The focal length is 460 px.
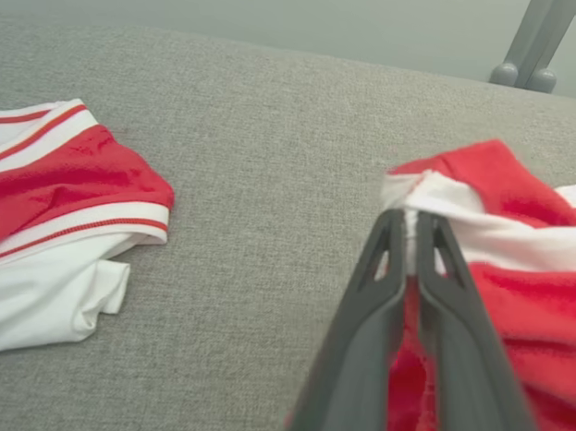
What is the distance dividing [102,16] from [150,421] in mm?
619

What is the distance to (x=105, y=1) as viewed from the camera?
2.095ft

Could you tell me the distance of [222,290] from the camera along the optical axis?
0.679 feet

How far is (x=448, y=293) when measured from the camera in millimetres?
75

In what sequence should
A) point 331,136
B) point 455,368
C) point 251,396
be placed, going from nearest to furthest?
point 455,368, point 251,396, point 331,136

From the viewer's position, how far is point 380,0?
1.895 ft

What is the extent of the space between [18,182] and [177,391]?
109mm

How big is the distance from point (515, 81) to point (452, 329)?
694mm

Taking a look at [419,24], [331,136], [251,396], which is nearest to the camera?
[251,396]

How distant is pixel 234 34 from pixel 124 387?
1.845ft

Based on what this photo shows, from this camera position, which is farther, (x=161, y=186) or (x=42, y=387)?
(x=161, y=186)

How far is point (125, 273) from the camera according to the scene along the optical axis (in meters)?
0.197

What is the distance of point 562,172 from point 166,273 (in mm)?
244

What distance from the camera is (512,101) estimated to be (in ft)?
1.122

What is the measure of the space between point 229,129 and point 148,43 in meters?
0.121

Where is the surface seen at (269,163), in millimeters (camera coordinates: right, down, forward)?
(-9, -29, 257)

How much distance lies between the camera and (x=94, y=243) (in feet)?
0.652

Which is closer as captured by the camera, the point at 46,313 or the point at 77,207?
the point at 46,313

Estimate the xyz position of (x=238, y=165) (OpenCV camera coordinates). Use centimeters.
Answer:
(-2.5, -2.7, 25.5)

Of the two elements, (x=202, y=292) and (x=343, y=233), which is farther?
(x=343, y=233)

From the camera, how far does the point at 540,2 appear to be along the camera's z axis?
1.778 ft

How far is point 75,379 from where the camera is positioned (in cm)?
18.4

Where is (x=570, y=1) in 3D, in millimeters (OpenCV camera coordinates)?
(381, -296, 533)
